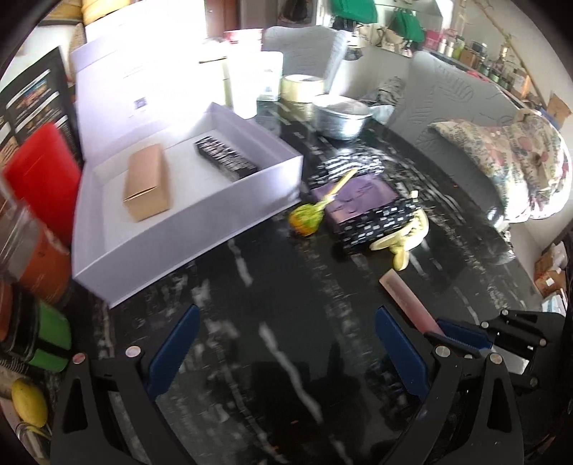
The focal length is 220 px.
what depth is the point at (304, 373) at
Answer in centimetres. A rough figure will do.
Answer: 14
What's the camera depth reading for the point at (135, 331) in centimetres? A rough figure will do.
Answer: 15
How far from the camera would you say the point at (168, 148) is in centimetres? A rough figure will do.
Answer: 29
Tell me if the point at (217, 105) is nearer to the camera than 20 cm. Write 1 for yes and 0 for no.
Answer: 0
